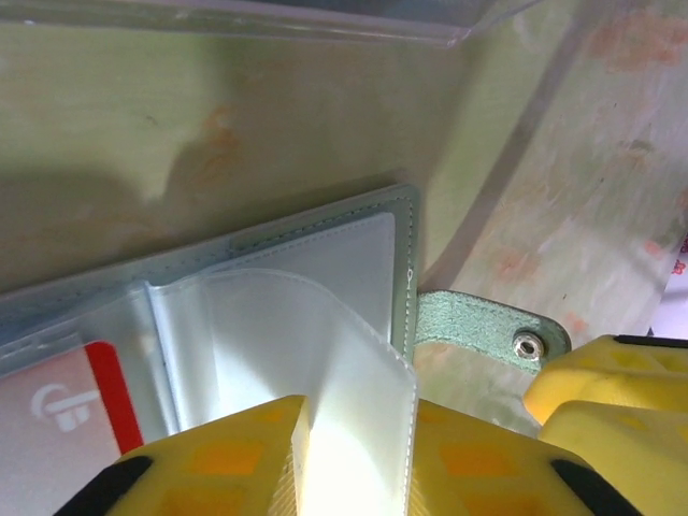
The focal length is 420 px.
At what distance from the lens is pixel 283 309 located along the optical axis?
96 millimetres

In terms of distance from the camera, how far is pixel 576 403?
4.03 inches

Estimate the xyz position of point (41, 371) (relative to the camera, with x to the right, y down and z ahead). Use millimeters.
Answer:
(-47, 18, 65)

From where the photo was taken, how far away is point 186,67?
0.240 feet

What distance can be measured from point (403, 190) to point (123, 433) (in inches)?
3.48

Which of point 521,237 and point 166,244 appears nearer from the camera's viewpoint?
point 166,244

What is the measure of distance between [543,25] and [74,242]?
0.154m

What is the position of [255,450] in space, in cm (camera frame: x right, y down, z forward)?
(-1.4, 3.1, 6.8)

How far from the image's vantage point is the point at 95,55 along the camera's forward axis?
0.211 ft

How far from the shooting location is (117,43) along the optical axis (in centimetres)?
6.6

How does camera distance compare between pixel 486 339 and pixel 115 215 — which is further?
pixel 486 339

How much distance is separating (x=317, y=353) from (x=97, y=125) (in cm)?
6.6

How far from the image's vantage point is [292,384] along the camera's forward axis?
103 mm

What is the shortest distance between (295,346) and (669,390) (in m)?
0.103

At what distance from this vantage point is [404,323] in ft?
0.443

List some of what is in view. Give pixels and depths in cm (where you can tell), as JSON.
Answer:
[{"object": "clear plastic sleeve leaf", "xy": [323, 356]}, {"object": "red card", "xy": [65, 419], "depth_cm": 7.0}]

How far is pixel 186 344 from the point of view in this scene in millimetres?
83

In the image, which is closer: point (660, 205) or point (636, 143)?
point (636, 143)
